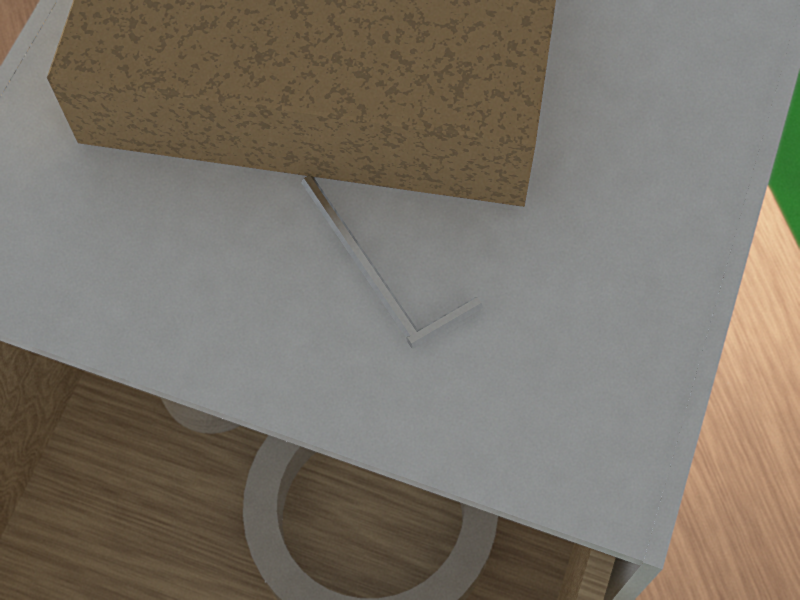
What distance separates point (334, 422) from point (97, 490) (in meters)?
0.187

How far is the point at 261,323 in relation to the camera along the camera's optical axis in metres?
0.386

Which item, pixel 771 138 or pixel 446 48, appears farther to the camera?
pixel 771 138

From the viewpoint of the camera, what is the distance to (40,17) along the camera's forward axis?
435mm

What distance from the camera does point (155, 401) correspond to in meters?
0.533

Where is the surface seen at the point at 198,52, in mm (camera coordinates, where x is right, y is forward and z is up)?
(-63, 380, 78)

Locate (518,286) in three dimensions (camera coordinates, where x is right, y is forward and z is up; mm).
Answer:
(38, 390, 4)

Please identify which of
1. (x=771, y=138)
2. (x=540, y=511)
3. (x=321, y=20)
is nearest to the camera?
(x=540, y=511)

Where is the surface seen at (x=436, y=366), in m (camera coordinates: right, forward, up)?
(0.011, 0.379, -0.021)

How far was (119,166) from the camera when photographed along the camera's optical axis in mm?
410

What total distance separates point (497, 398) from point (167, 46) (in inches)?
5.96

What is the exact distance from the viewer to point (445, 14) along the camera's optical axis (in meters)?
0.385

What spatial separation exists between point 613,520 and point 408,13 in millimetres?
170

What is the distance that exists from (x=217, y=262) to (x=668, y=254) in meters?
0.147

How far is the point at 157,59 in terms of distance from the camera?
1.242ft

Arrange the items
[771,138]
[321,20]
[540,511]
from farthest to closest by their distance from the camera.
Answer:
1. [771,138]
2. [321,20]
3. [540,511]

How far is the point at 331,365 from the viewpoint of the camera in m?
0.379

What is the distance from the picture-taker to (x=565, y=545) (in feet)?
1.657

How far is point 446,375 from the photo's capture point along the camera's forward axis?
1.239 feet

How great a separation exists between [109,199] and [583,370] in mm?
166

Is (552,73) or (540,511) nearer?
(540,511)

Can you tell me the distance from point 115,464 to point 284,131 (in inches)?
8.07

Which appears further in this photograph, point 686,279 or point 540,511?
point 686,279
